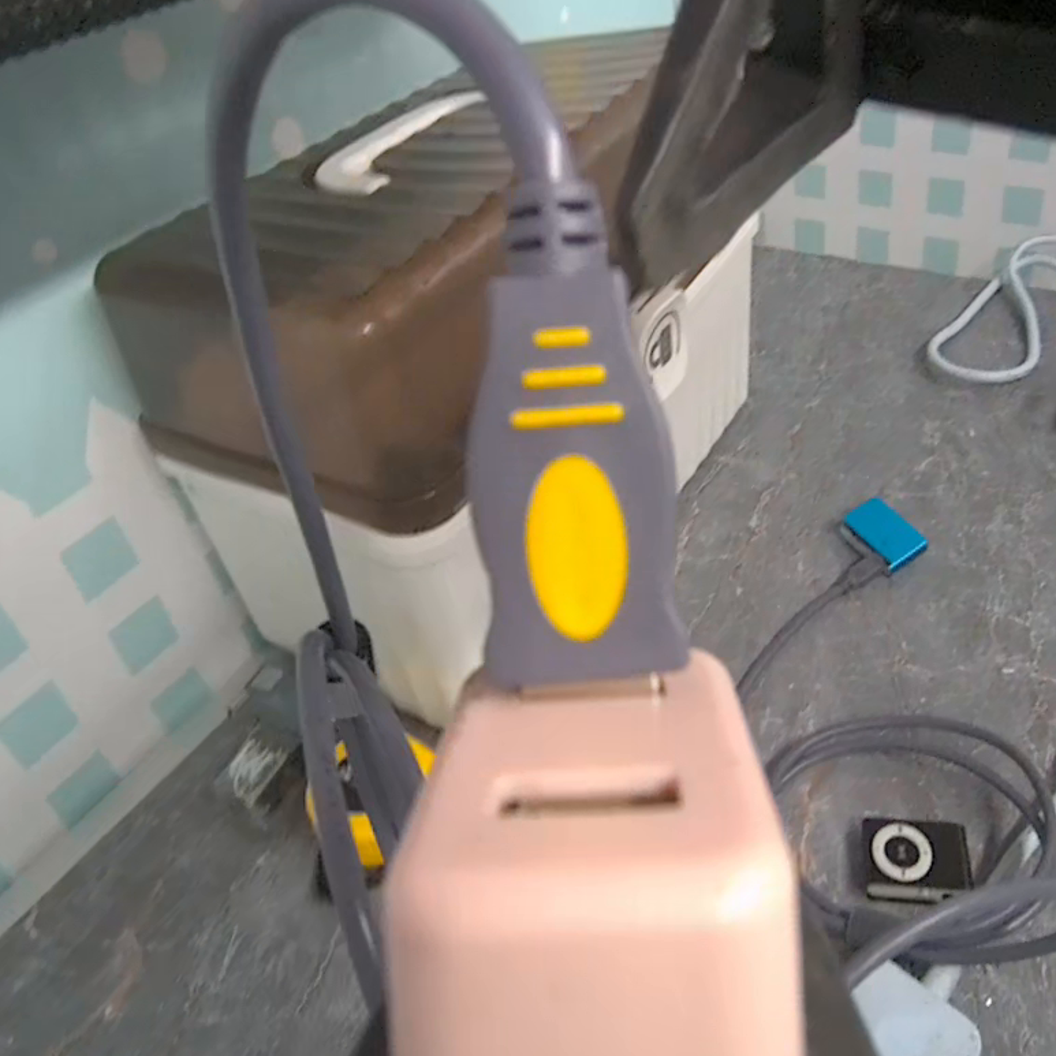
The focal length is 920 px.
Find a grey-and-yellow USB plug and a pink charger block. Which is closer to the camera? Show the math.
Grey-and-yellow USB plug: at (570, 499), depth ≈ 7.7 cm
Pink charger block: at (597, 1011), depth ≈ 5.3 cm
Comparison: 5.3 < 7.7
Closer to the camera: pink charger block
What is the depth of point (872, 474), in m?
0.56
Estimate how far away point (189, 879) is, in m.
0.41
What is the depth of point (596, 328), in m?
0.08
